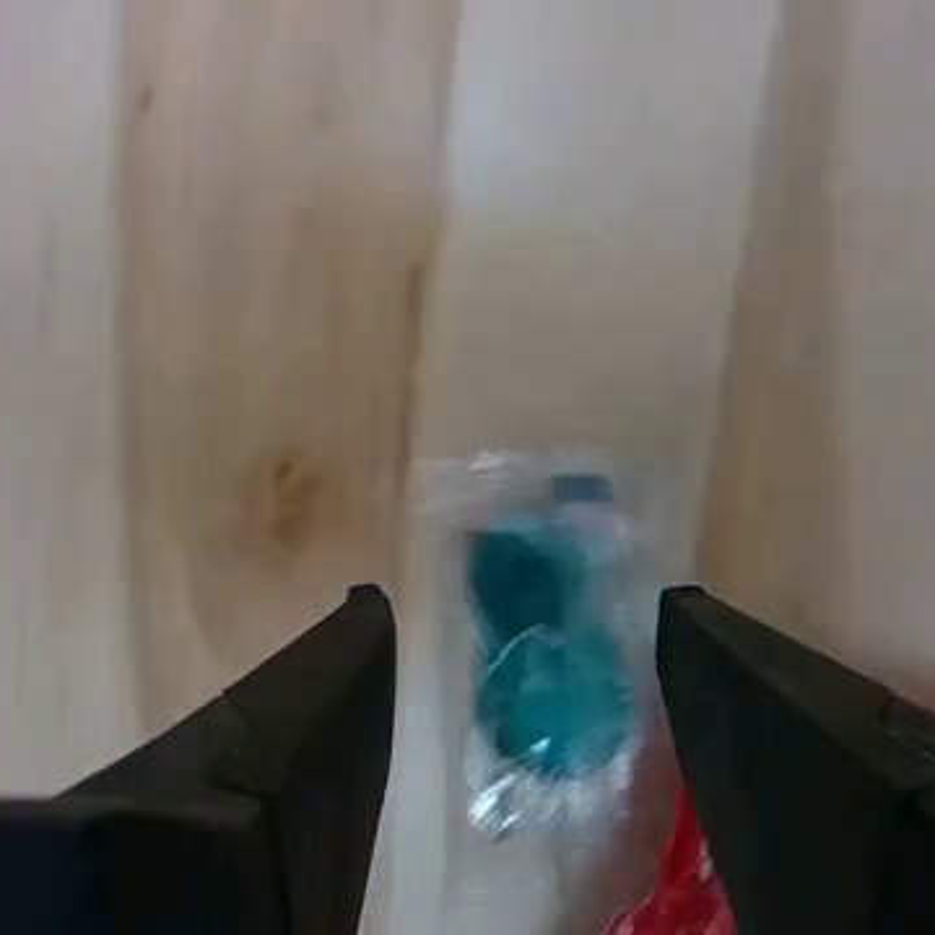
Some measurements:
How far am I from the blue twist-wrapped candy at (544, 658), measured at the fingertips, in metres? 0.024 metres
